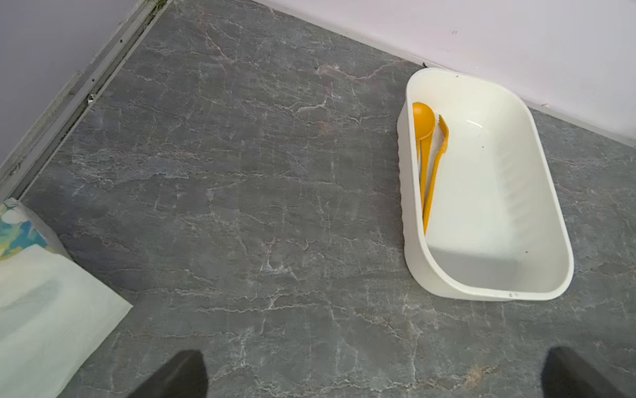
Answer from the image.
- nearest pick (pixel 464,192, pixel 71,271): pixel 71,271
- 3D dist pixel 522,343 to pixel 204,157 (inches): 14.3
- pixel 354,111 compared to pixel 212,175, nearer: pixel 212,175
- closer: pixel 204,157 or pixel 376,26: pixel 204,157
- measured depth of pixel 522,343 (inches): 13.5
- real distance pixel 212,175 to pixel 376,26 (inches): 12.2
